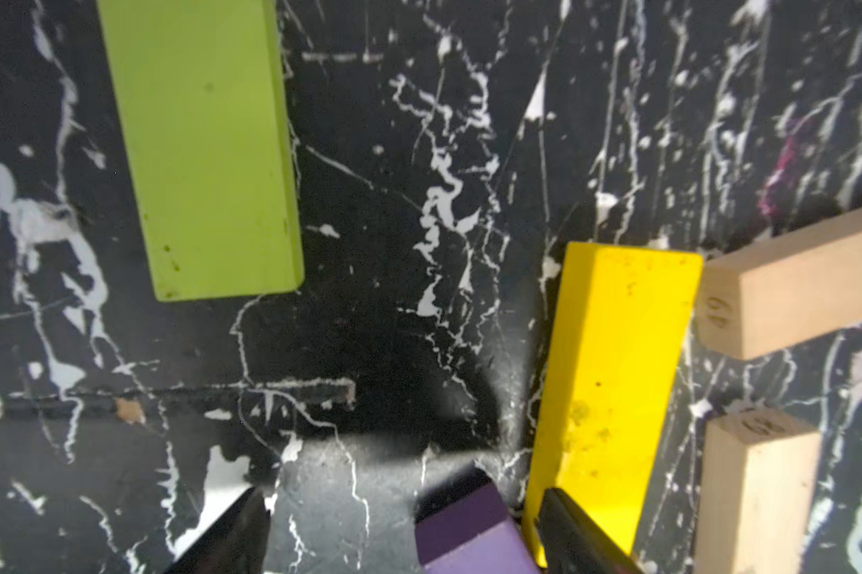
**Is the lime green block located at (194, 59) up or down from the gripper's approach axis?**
up

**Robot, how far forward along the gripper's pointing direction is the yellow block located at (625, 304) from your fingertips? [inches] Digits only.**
0.7

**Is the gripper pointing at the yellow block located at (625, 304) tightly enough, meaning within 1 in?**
nope

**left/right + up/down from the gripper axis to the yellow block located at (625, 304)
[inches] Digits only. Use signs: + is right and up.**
2.1, 1.9

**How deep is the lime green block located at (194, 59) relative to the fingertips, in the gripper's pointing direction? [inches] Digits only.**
0.7

